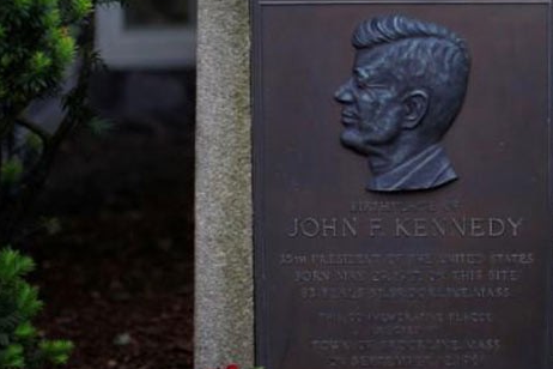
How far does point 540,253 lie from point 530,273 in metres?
0.06

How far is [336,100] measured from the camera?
3858 mm

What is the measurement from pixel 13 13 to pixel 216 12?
0.55 m

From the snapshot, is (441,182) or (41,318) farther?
(41,318)

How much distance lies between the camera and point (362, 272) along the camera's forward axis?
393 centimetres

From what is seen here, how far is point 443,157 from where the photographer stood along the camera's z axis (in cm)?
386

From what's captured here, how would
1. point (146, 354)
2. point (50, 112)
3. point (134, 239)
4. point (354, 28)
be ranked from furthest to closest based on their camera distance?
point (50, 112), point (134, 239), point (146, 354), point (354, 28)

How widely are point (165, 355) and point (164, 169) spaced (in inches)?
113

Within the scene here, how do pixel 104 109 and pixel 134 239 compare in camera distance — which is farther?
pixel 104 109

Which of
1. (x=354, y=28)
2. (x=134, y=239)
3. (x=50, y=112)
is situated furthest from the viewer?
(x=50, y=112)

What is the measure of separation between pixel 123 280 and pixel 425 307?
2.72m

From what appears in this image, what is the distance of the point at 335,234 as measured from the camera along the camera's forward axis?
3.92m

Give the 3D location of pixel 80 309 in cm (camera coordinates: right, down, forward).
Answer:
(-80, 51, 604)

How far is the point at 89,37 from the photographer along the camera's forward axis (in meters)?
5.04

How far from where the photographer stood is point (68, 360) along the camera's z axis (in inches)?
215

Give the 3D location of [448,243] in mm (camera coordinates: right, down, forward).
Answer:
(463, 160, 3910)

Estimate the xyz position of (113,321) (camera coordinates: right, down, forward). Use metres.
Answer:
(-0.65, 0.55, 5.91)

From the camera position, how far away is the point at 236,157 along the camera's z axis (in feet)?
12.9

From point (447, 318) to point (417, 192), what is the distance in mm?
357

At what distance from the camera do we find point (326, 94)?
387 centimetres

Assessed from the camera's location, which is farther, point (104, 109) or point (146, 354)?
point (104, 109)

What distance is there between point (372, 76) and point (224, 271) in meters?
0.67

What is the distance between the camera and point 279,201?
3.92 metres
